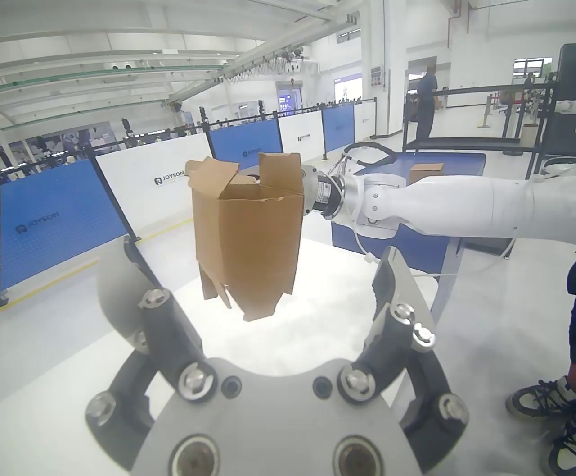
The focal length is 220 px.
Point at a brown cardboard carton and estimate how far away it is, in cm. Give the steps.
Location: (419, 171)
Opposite edges: (409, 175), (442, 165)
Span in the image = sqrt((442 - 409)^2 + (175 - 165)^2) = 34 px
Real span ≈ 10.3 cm
Distance = focal length * real span / span in the image = 220 * 10.3 / 34 = 66.6 cm
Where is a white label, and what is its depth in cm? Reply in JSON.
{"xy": [322, 195], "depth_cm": 30.8}
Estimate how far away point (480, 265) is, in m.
1.44
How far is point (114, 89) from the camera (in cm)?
459.7
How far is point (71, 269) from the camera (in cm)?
242.2
